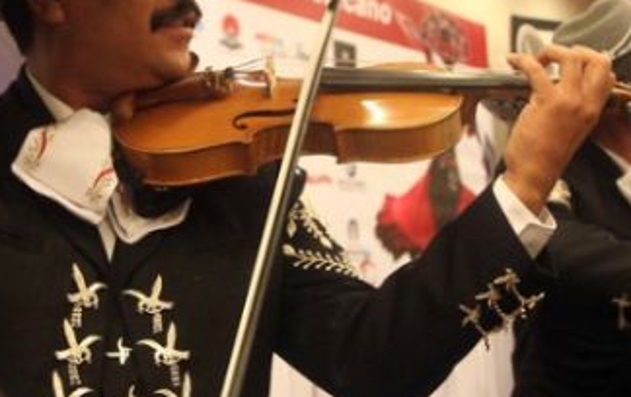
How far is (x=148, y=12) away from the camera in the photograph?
4.18 ft

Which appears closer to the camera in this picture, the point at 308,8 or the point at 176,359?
the point at 176,359

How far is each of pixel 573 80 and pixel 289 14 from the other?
8.25ft

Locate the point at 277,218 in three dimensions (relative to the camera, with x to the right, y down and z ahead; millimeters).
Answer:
(-38, 21, 962)

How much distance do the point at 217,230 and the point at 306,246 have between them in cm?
13

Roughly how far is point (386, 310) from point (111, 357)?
323 mm

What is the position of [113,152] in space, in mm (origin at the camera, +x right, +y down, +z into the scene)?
(-257, -59, 1223)

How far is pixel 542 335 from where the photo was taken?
201cm

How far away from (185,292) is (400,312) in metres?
0.26

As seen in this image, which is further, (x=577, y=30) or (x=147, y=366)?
(x=577, y=30)

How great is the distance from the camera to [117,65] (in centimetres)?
128

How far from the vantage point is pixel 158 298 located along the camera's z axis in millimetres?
1125

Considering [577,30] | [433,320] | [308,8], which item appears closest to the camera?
[433,320]

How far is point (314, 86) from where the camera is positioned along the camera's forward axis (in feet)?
3.51

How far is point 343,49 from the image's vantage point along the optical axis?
3.93 meters

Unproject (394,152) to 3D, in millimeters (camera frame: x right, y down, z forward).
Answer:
(108, -63, 1275)

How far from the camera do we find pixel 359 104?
51.6 inches

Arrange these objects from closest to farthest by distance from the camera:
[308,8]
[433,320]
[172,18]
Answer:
[433,320] → [172,18] → [308,8]

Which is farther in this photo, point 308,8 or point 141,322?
point 308,8

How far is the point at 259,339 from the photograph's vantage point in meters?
1.18

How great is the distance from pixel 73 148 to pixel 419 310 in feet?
1.50

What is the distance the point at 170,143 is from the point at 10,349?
0.32 m

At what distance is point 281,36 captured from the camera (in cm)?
356
